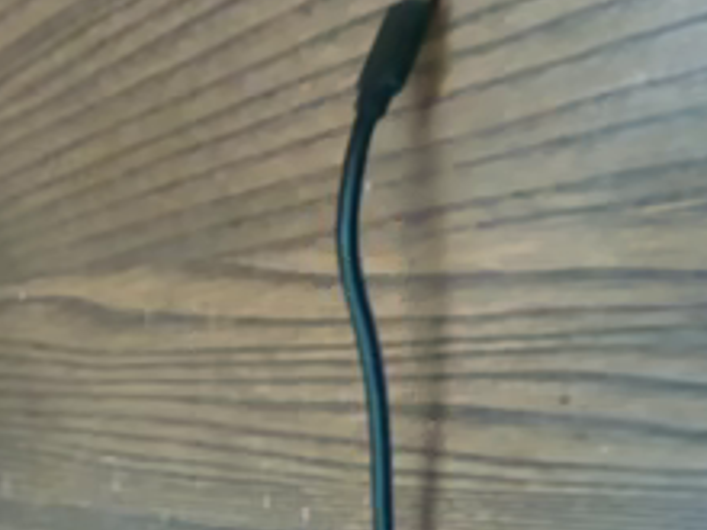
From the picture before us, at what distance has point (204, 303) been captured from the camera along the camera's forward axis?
276 millimetres

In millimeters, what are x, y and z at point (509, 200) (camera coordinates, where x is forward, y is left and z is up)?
(220, -32, 13)

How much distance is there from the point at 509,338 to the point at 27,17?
16.9cm

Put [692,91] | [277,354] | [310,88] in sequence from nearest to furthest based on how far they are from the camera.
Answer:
1. [692,91]
2. [310,88]
3. [277,354]

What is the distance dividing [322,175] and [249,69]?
33 mm

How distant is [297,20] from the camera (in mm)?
243

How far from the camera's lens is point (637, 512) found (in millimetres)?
217

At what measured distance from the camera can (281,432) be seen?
0.269m

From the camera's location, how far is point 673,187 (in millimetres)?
201

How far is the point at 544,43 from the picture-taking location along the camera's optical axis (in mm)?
210

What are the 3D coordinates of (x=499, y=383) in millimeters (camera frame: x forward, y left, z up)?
(230, -31, -26)

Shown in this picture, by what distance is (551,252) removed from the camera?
21.7 cm

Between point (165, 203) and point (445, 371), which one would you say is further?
point (165, 203)

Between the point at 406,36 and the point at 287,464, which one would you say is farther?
the point at 287,464

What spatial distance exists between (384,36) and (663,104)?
58 millimetres

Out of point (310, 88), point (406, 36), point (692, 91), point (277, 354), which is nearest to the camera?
point (692, 91)

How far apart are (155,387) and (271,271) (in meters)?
0.057

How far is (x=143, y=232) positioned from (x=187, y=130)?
1.35 inches

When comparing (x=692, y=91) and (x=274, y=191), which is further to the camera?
(x=274, y=191)

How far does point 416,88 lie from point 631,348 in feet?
0.233

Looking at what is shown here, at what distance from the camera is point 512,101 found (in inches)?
8.50

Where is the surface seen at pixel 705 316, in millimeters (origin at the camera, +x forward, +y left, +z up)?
(202, -66, -10)

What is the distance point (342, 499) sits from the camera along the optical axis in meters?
0.261
